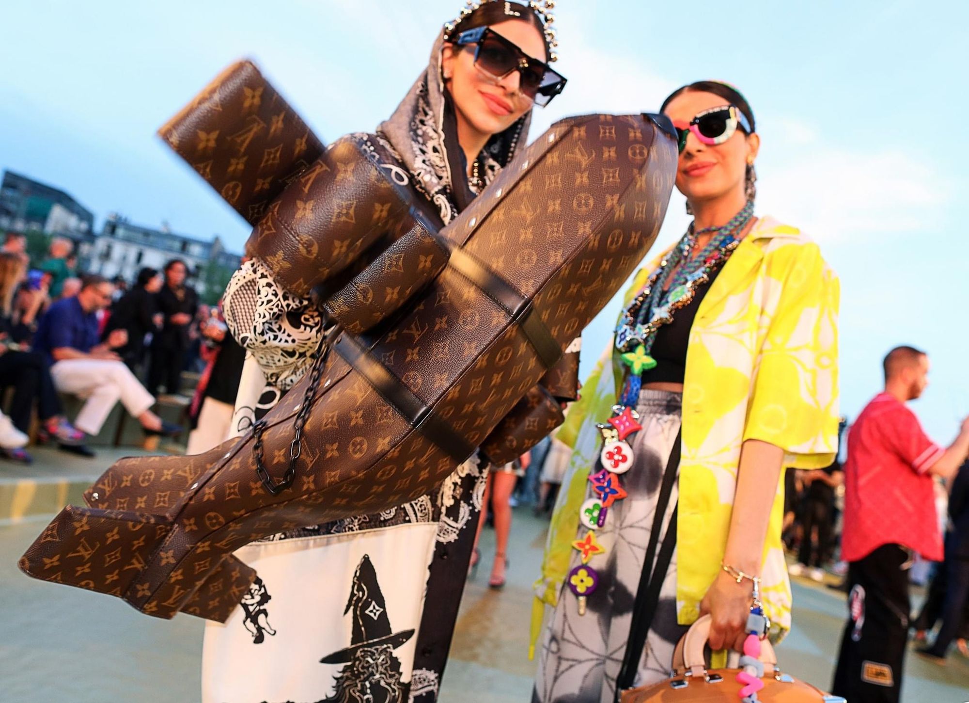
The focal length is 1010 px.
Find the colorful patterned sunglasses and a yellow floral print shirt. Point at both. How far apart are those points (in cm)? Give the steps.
Colorful patterned sunglasses: pixel (713, 126), depth ≈ 159.0 cm
Yellow floral print shirt: pixel (726, 409), depth ≈ 146.2 cm
Gap in the image plane ≈ 43.7 cm
Depth gap = 159.0 − 146.2 = 12.8 cm
Total distance = √(gap in the image plane² + depth gap²) = √(43.7² + 12.8²) = 45.5 cm
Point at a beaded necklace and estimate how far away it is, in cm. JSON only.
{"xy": [671, 294], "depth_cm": 160.7}
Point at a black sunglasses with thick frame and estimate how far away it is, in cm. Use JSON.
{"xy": [509, 61], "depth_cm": 135.5}
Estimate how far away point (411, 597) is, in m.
1.29
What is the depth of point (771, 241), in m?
1.55
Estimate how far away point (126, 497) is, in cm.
110.2
